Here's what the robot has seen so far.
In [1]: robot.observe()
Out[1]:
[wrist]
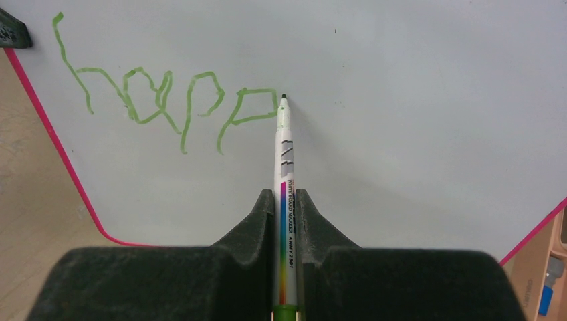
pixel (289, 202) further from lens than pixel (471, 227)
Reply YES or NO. NO.
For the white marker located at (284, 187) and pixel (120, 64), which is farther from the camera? Pixel (120, 64), it's more distant.
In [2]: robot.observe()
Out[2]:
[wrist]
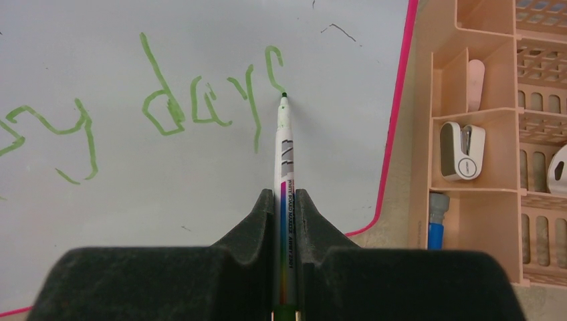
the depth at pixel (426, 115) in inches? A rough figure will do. Approximately 13 inches.
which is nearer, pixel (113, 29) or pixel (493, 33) Pixel (113, 29) is the nearer one.
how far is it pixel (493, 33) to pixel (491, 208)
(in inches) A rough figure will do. About 7 inches, straight-line.
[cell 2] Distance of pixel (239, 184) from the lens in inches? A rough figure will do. Looks like 9 inches.
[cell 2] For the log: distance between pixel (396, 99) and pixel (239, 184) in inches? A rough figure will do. Around 5 inches, point to point.
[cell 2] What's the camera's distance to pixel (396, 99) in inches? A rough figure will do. Looks like 8 inches.
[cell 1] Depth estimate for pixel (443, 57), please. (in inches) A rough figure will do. About 7 inches from the camera.
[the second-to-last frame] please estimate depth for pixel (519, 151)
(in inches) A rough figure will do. 8 inches from the camera.
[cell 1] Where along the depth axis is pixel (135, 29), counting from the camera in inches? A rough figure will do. That's 7 inches.
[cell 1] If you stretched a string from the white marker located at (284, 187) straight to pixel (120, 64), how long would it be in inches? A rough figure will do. approx 6 inches
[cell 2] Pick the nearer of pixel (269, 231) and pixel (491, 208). Pixel (269, 231), I think.
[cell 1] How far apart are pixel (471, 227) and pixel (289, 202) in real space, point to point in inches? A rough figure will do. Looks like 9 inches.
